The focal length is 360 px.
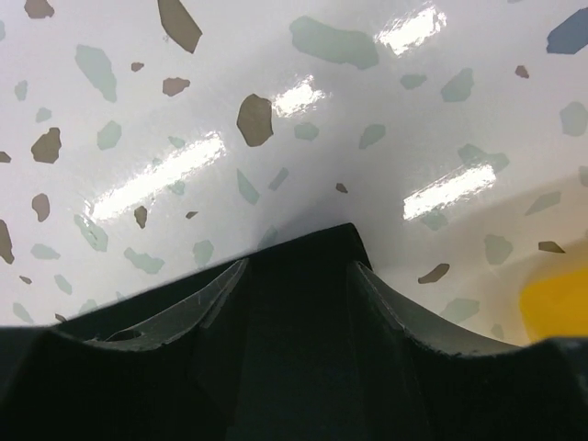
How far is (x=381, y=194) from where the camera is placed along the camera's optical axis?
0.466ft

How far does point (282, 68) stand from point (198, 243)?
81 millimetres

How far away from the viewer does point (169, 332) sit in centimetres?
7.6

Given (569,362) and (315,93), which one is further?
(315,93)

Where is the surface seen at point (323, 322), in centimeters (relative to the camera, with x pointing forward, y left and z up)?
(16.7, -1.0, -4.5)

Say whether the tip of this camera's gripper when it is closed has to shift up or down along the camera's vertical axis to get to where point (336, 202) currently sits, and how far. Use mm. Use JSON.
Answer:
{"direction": "up", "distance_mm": 27}

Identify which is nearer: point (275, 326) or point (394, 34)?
point (394, 34)

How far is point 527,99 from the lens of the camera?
124 mm

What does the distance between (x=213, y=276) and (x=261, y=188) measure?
48 millimetres

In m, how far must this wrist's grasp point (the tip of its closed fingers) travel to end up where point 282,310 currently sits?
0.029

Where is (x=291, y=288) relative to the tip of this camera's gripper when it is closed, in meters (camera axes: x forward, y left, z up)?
(0.013, 0.003, -0.010)

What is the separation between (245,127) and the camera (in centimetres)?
13.9

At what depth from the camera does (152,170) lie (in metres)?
0.150

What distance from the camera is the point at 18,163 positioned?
15.6 centimetres

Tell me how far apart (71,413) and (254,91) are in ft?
0.386

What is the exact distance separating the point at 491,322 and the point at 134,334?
0.145 m

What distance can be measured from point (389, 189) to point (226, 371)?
0.088 metres

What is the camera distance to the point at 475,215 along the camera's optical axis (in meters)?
0.141

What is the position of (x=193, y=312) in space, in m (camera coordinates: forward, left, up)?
(0.090, 0.027, -0.022)

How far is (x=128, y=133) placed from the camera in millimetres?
145

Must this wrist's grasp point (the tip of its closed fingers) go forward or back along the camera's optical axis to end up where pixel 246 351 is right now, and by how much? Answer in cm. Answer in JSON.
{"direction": "forward", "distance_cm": 2.8}

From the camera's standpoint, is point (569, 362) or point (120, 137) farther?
point (120, 137)

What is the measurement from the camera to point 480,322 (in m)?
0.158

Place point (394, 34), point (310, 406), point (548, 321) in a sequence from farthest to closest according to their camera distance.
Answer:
point (310, 406)
point (548, 321)
point (394, 34)

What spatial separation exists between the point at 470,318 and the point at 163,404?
0.138 m

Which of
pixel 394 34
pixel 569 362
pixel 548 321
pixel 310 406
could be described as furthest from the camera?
pixel 310 406

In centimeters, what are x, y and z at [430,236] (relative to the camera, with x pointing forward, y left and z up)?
(14.6, -5.2, -0.4)
